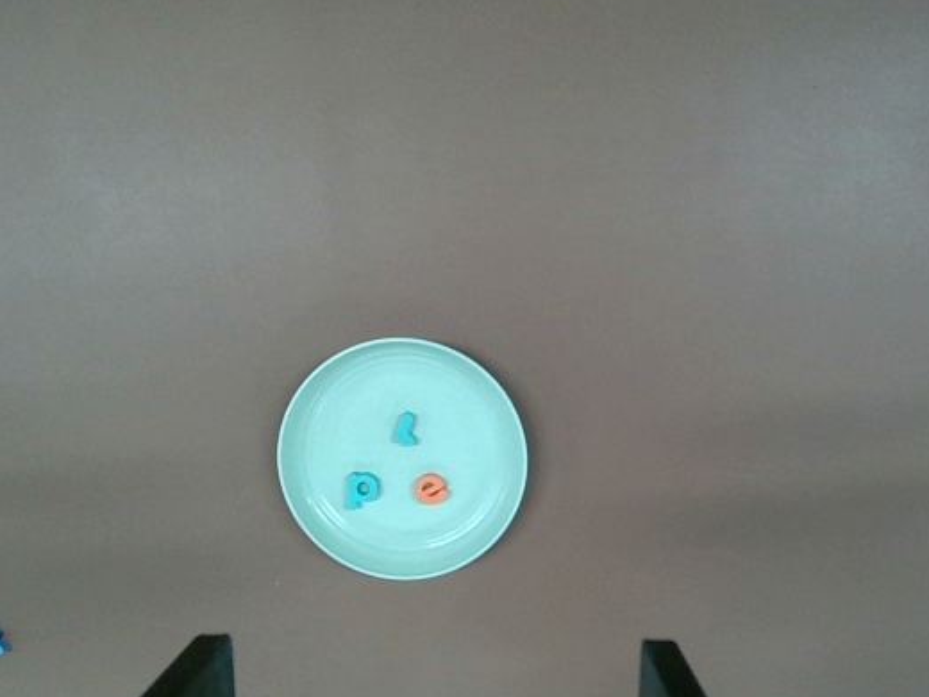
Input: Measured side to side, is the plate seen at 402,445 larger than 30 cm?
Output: no
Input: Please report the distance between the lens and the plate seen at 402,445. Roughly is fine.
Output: ~57 cm
